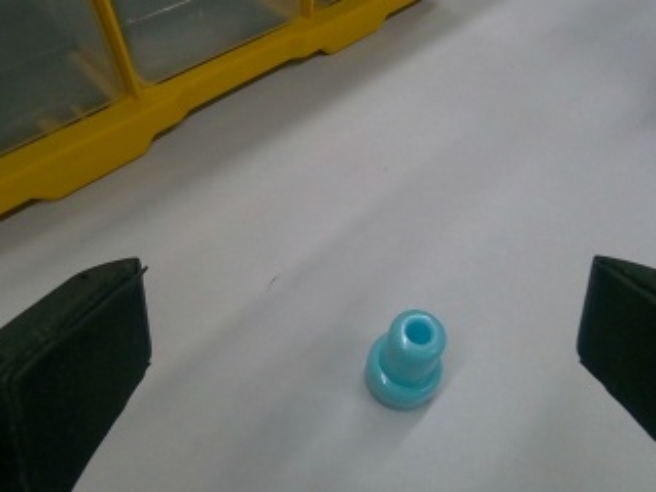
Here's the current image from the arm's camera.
Operator: Seen from the camera, which is farther off, the surface at (201, 109) or the surface at (109, 452)?
Robot: The surface at (201, 109)
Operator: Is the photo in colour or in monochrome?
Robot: Colour
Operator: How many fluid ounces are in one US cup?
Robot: 8 fluid ounces
Operator: Between the blue peg seen at (406, 361) and the surface at (54, 103), what's closest to the camera?
Robot: The blue peg seen at (406, 361)
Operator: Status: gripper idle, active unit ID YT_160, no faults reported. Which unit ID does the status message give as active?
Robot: The active unit ID is YT_160.
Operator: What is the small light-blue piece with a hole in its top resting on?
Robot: It is resting on a plain white surface.
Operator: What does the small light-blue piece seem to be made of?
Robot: Shiny plastic
Operator: Check which of the surface at (212, 115) and the surface at (607, 454) is farther from the camera.
Robot: The surface at (212, 115)
